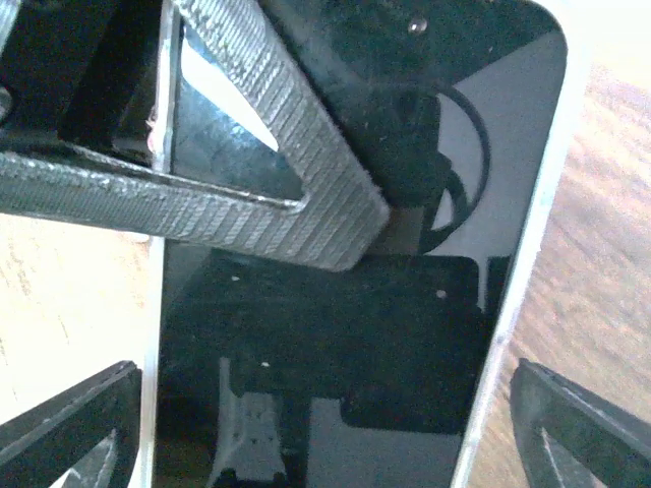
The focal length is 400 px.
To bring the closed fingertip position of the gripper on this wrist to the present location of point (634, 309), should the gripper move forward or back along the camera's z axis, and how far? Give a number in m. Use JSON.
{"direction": "forward", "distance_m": 0.186}

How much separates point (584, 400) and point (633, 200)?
1.119 ft

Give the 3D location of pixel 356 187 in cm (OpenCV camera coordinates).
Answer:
(0.6, -1.0, 6.7)

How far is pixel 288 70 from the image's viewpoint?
0.201 ft

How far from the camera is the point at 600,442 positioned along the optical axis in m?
0.07

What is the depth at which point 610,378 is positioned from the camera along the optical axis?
257mm

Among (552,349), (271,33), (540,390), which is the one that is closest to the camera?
(271,33)

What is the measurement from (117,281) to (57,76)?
0.27 metres

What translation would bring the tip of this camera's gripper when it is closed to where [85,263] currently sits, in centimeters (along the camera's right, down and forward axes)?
(-19.3, -1.8, 22.2)

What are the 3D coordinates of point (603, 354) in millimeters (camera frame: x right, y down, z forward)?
(189, 75, 265)

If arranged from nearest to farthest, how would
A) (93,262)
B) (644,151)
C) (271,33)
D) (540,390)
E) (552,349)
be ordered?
(271,33) < (540,390) < (552,349) < (93,262) < (644,151)

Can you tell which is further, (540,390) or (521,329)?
(521,329)

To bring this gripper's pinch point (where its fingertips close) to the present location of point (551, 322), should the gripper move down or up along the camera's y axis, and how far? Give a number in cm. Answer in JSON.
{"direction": "down", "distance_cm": 2.1}

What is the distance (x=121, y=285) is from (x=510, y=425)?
291mm

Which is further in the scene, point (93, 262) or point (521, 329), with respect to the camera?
point (93, 262)

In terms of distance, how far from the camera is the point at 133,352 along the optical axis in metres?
0.28

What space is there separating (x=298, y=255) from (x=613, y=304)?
306mm

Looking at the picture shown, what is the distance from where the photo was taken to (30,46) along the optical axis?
0.198ft

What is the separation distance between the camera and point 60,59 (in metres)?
0.07

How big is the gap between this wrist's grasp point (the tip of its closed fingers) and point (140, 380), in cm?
4.5

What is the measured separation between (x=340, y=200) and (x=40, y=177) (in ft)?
0.15

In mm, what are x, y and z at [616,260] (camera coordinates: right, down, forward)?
(226, 13, 302)

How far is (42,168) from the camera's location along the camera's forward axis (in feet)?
0.20

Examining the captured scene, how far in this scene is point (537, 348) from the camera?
0.27 meters

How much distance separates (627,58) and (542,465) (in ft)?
1.71

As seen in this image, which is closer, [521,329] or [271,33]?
[271,33]

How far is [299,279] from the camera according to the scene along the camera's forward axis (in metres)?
0.08
